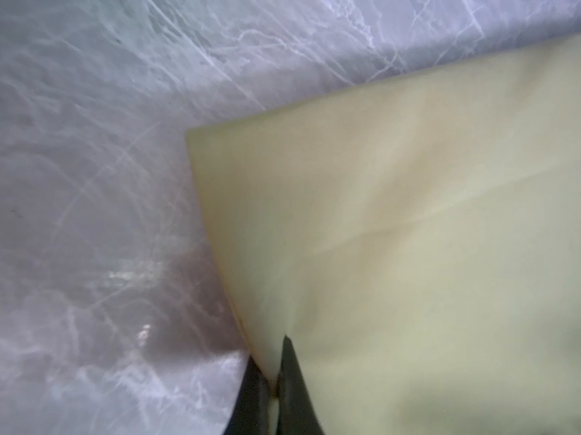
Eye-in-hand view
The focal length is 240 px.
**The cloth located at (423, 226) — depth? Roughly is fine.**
Roughly 10 cm from the viewpoint.

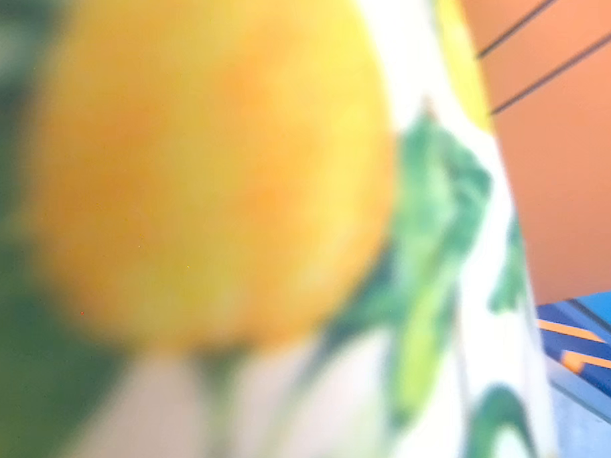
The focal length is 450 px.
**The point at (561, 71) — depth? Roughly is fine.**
Roughly 22 cm from the viewpoint.

